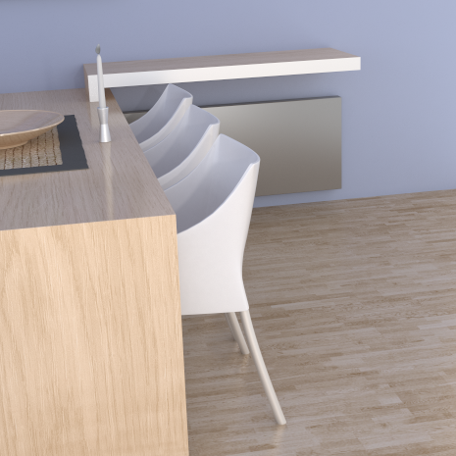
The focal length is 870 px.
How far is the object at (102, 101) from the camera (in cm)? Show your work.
Edge pixels: (98, 45), (105, 142)
Actual size ≈ 34.4 cm
Size in the image = √((105 − 98)² + (142 − 45)²) = 97 px
Depth = focal length × actual size / size in the image = 870 × 34.4 / 97 = 308.5 cm
